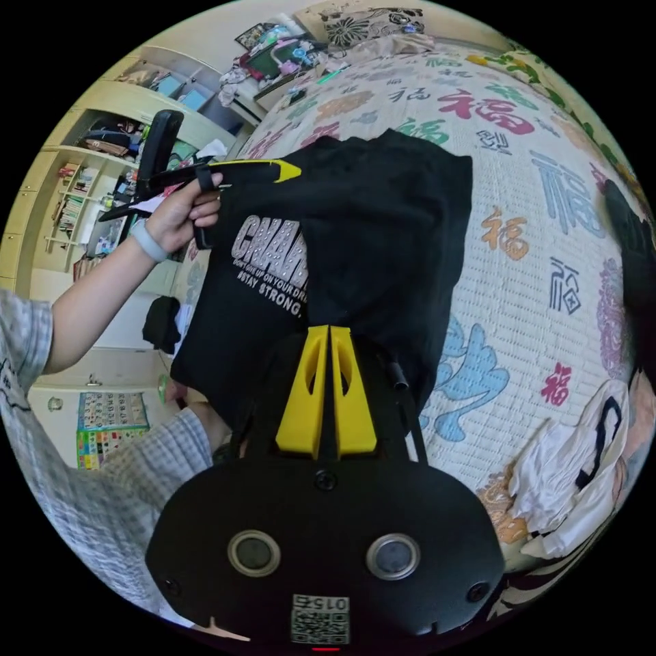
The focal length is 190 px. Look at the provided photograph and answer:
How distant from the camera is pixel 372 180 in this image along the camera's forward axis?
0.740ft

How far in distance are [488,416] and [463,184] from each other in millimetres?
284

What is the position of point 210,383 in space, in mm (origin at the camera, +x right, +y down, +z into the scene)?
(-294, 127, 413)

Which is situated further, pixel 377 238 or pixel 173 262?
pixel 173 262

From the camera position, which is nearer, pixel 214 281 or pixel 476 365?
pixel 476 365

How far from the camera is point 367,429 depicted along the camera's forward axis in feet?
0.205

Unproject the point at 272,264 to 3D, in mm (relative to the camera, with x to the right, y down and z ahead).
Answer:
(-101, -122, 322)

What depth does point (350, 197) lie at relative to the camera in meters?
0.239

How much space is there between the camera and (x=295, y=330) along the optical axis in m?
0.285

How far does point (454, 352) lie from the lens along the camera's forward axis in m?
0.182

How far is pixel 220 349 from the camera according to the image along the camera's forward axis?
1.285 feet

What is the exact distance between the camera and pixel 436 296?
18.7 cm

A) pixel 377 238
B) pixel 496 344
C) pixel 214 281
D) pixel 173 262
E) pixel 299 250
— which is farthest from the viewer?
pixel 173 262

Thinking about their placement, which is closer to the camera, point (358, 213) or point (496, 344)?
point (496, 344)

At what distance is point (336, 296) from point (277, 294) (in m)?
0.117

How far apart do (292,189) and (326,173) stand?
7.5cm

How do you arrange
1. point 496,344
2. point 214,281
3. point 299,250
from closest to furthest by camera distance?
point 496,344 → point 299,250 → point 214,281

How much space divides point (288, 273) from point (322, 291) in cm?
8.7

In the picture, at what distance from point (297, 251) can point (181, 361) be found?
1.564ft

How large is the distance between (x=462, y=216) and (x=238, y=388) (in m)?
0.469

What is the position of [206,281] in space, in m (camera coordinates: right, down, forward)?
(-0.338, -0.138, 0.451)

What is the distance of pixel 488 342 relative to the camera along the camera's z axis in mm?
164

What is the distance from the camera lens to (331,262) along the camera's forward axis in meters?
0.255
